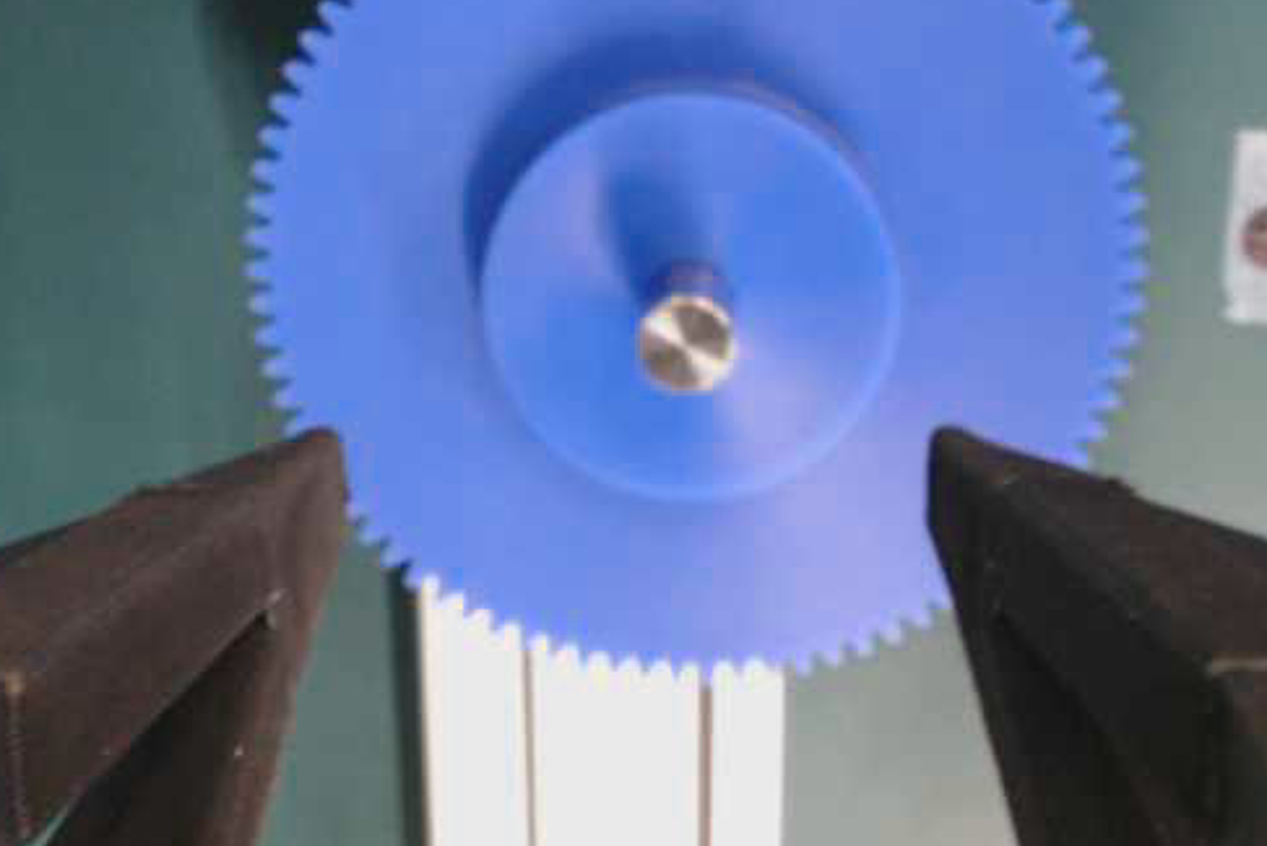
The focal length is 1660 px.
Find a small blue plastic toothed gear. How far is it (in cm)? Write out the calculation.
Pixel: (698, 173)
Edge pixels: (255, 210), (1140, 273)
Span in the image = √((1140 - 255)² + (273 - 210)²) = 887 px
True span ≈ 12.1 cm
Distance from the camera = focal length · true span / span in the image = 1660 · 12.1 / 887 = 22.6 cm
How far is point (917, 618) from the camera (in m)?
0.244
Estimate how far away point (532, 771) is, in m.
0.306
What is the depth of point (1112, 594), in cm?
11.1
